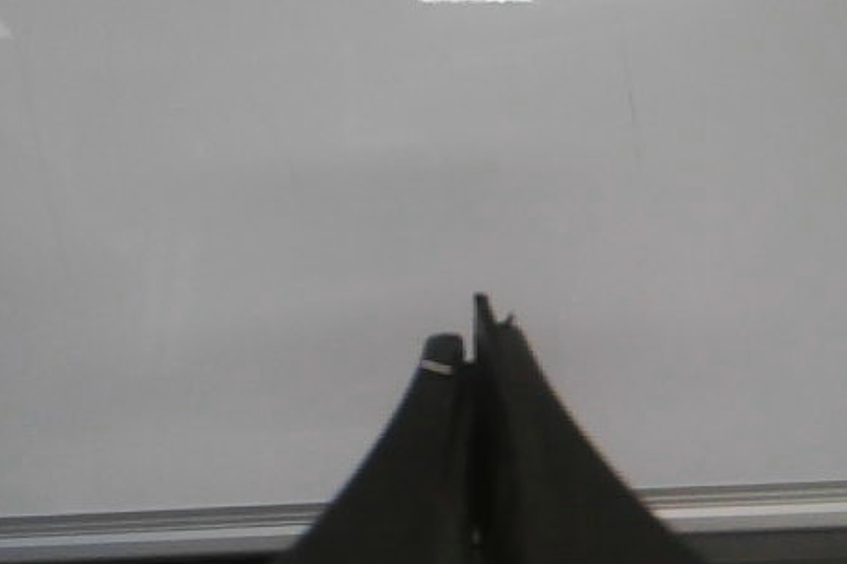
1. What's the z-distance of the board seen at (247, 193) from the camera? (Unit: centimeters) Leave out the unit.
35.5
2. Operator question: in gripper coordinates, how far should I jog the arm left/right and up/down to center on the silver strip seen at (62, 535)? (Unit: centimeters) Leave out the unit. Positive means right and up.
[-16.7, -20.7]
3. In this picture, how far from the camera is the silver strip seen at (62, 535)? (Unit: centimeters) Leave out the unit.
37.5
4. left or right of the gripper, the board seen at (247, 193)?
left
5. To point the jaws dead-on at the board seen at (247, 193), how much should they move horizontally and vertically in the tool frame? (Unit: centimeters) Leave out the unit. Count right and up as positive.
[-8.8, -6.9]
